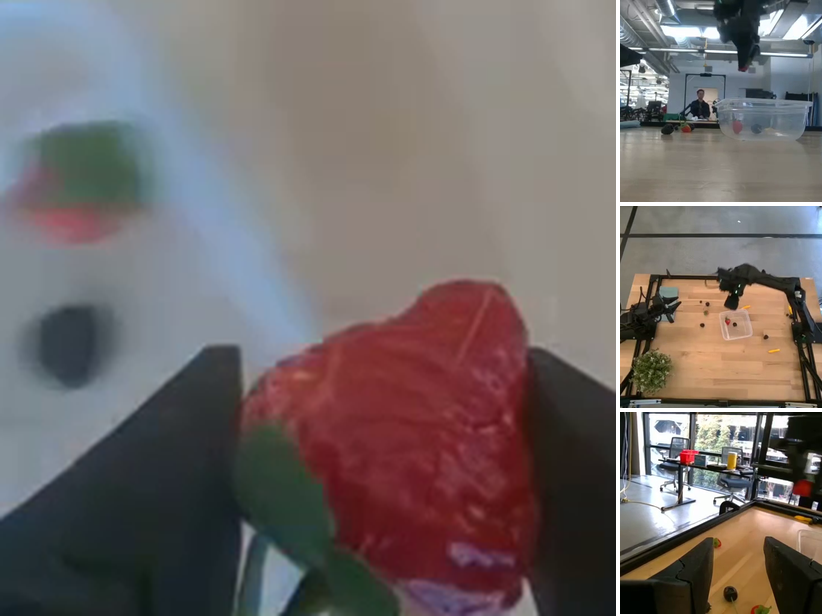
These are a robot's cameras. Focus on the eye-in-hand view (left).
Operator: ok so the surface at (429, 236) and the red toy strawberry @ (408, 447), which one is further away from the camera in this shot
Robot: surface at (429, 236)
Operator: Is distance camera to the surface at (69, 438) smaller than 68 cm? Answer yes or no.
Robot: yes
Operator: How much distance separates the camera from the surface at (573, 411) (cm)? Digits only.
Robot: 9.0
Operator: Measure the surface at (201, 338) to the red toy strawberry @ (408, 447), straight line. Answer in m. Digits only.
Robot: 0.206
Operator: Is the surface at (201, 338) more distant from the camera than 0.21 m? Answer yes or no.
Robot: yes
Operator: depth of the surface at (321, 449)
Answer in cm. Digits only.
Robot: 8.9
